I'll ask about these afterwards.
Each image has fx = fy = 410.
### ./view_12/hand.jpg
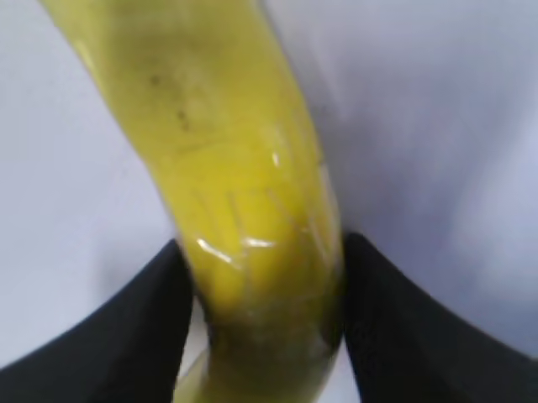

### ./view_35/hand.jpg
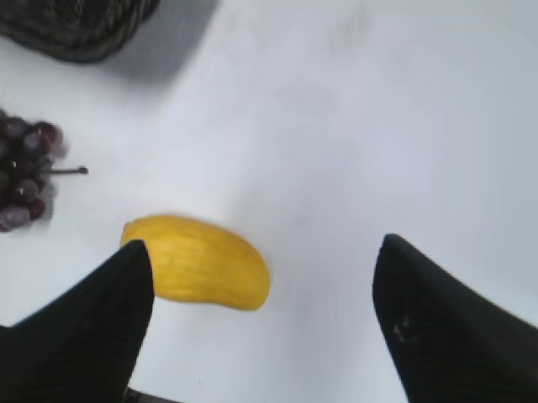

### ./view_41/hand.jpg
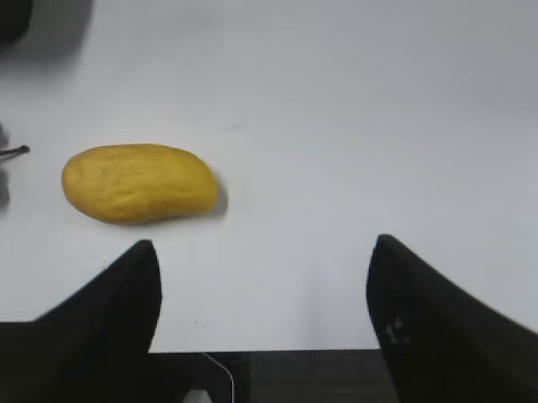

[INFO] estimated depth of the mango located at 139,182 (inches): 12.6
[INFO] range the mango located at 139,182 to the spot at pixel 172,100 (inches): 5.3
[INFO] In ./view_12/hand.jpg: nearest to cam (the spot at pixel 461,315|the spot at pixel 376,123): spot at pixel 376,123
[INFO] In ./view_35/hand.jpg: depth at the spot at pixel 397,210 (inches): 12.6
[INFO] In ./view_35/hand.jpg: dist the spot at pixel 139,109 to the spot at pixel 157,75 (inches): 1.1
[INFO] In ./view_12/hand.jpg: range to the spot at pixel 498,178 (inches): 4.5
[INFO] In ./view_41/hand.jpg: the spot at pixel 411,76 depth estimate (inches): 16.2
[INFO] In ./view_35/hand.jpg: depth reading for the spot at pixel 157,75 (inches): 11.9
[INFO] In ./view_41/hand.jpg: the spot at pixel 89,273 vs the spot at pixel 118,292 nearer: spot at pixel 118,292
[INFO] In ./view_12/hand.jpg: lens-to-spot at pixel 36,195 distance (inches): 4.9
